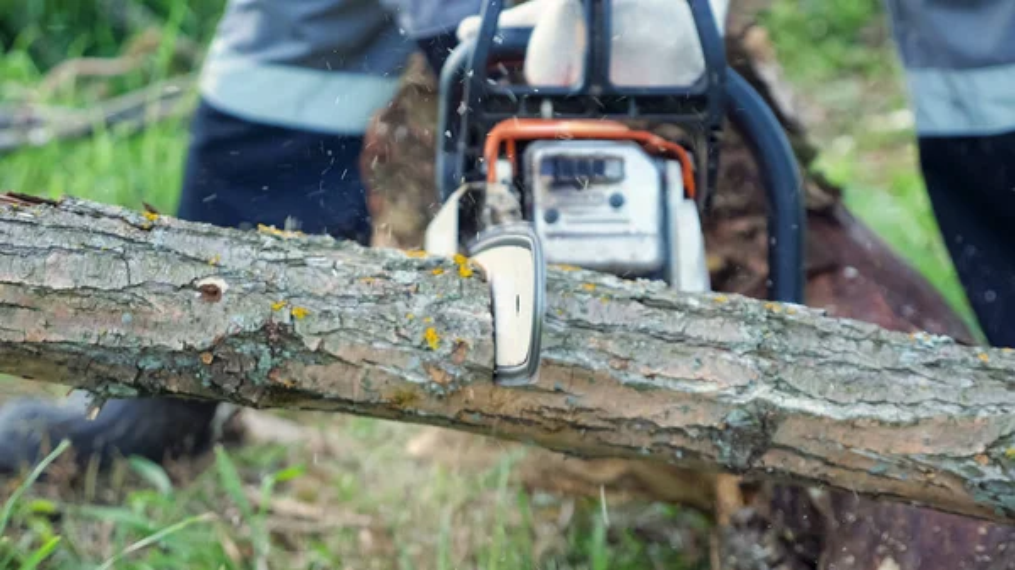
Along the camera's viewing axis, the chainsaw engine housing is 110.1 cm out.
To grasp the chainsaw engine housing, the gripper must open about 9.1 cm.
